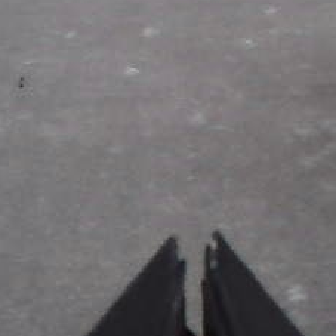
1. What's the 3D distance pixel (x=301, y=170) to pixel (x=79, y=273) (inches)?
5.6 in.
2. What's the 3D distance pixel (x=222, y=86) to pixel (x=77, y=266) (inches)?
7.7 in.
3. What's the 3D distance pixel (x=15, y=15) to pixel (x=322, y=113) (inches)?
11.5 in.
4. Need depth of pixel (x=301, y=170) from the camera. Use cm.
38.2 cm.
